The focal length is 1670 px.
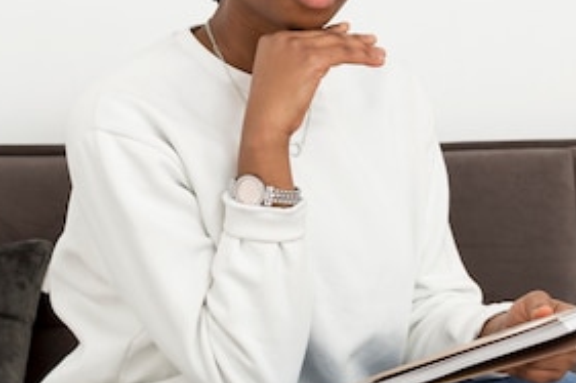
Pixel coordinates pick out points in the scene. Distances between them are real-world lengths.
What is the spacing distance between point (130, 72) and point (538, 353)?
2.05 ft

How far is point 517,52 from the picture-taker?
9.85 ft

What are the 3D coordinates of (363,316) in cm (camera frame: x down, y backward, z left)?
(14, -194, -9)

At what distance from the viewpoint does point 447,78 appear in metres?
3.00

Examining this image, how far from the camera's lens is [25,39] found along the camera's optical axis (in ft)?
9.81

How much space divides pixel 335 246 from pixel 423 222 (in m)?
0.20

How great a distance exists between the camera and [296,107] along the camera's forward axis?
1816 mm

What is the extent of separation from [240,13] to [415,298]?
0.42 meters

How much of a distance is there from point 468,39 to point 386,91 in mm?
924

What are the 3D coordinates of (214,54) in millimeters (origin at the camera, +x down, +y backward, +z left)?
(-163, -1985, 88)

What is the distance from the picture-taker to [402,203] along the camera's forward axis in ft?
6.64

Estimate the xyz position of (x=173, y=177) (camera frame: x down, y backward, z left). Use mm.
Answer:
(-16, -1855, 127)

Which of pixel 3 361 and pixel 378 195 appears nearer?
pixel 378 195

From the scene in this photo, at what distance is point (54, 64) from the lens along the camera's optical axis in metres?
2.99

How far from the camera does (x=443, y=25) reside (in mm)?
3000

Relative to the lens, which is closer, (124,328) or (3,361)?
(124,328)

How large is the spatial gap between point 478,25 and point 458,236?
1.82 feet

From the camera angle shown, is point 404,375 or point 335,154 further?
point 335,154

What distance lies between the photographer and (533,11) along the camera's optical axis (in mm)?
3007

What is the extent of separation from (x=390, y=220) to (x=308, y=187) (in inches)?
4.4

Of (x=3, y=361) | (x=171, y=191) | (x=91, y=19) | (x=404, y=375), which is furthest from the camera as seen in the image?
(x=91, y=19)

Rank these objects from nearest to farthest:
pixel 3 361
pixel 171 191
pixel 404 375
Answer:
pixel 404 375
pixel 171 191
pixel 3 361

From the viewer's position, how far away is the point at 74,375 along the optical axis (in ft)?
6.22
